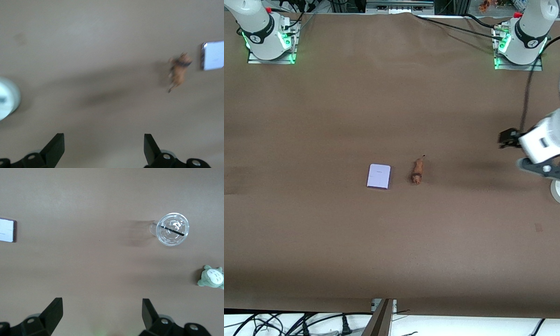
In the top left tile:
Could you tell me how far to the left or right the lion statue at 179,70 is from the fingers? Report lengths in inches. right 8.2 in
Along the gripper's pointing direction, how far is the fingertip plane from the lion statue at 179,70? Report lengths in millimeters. 245 mm
